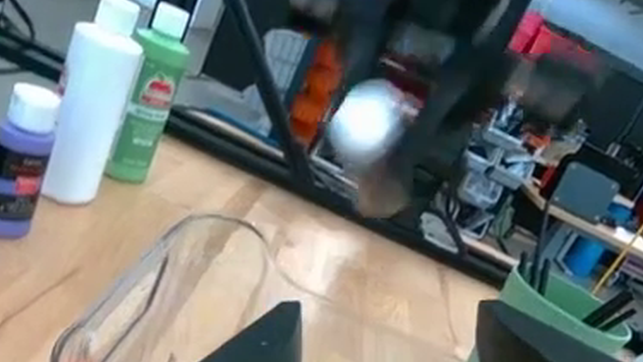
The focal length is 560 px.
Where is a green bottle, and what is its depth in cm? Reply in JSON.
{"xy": [162, 38], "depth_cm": 47.9}
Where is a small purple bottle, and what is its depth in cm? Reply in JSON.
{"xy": [16, 163], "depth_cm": 34.8}
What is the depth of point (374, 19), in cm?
30.1
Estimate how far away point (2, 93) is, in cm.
268.3
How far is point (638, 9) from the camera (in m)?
3.741
